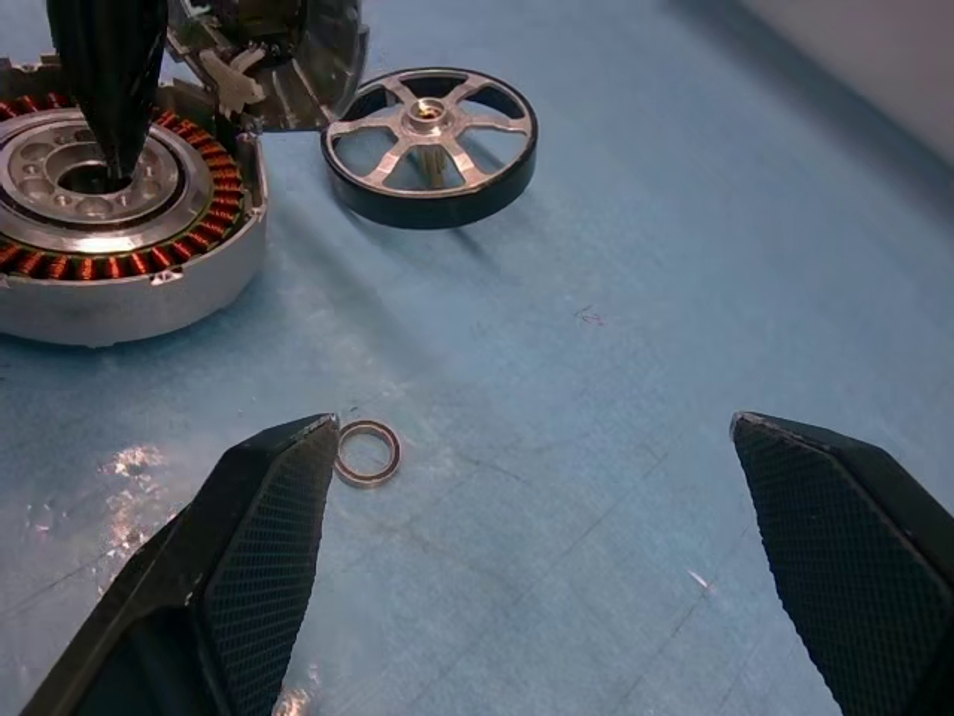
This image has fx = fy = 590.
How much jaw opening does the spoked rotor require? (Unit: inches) 3.2
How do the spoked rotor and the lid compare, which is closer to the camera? lid
